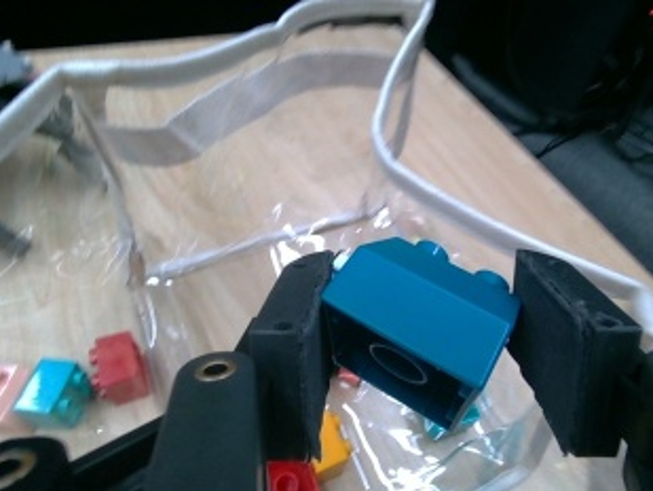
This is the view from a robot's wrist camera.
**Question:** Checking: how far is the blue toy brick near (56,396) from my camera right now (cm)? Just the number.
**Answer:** 24.7

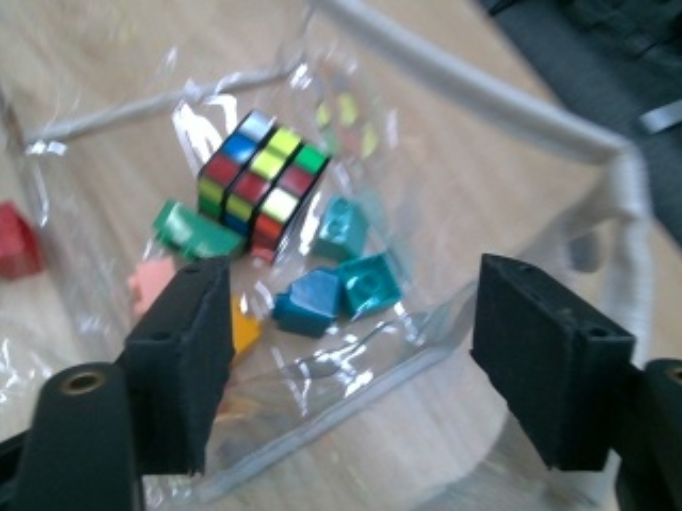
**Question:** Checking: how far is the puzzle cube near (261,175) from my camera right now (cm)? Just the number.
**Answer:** 25.4

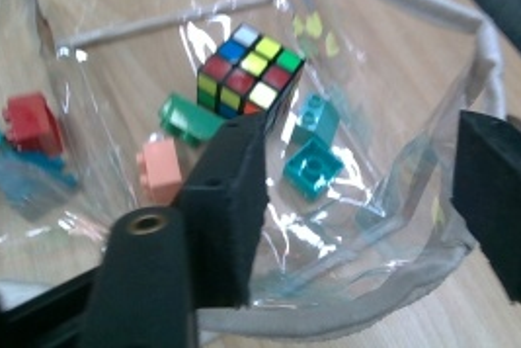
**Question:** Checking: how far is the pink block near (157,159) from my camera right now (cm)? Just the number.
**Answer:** 27.1

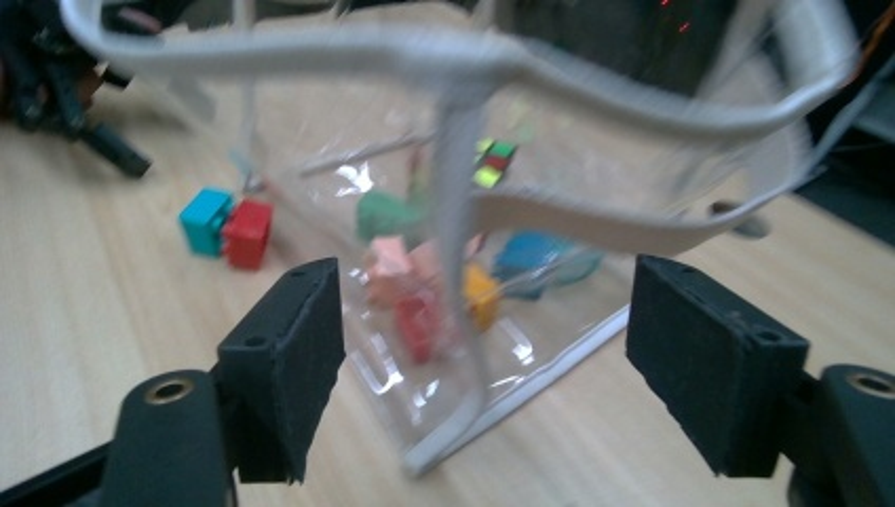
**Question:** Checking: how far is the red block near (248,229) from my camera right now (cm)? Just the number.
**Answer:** 27.4

